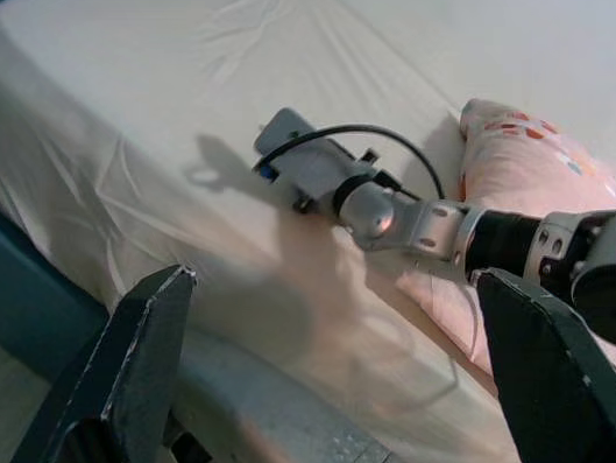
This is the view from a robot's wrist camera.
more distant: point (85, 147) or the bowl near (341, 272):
not in frame
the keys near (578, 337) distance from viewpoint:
can't see any keys
depth to the pink patterned pillow near (519, 151):
65 centimeters
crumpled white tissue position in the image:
no crumpled white tissue in view
